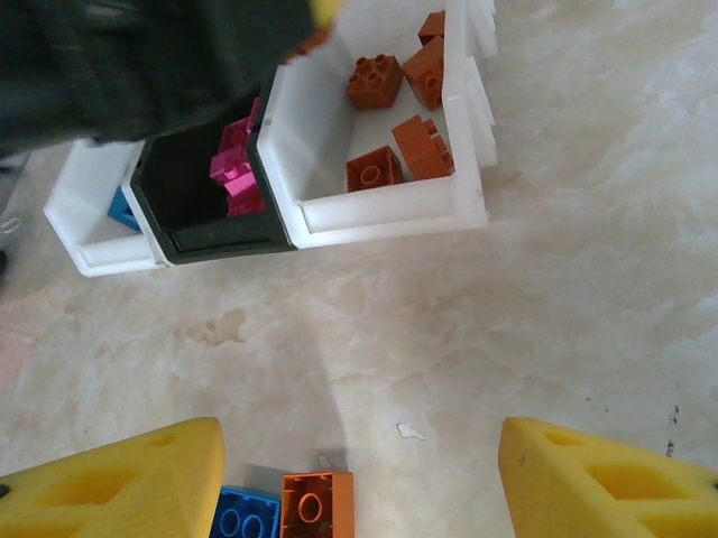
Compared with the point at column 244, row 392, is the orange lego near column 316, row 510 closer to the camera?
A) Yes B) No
A)
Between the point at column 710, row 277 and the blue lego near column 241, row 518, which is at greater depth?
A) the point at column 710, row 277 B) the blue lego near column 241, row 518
B)
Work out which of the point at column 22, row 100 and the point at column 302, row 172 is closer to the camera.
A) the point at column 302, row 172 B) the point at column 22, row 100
B)
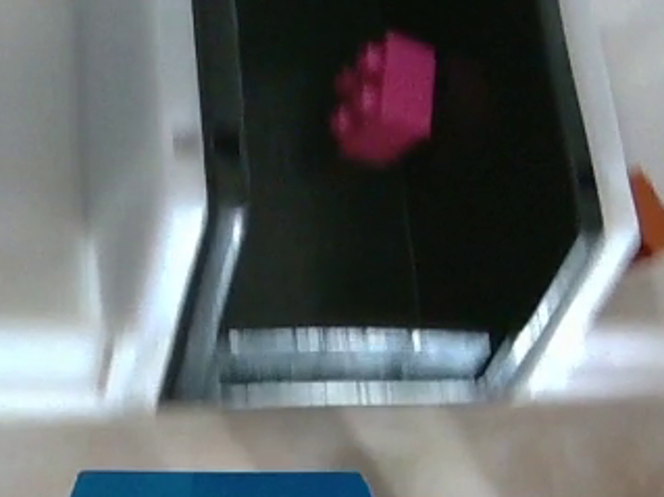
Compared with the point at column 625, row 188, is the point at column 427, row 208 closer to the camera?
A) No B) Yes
A)
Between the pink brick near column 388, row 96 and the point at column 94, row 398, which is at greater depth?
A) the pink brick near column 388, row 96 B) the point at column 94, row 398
A)
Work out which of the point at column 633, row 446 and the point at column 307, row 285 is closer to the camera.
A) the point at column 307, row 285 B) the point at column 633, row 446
A)
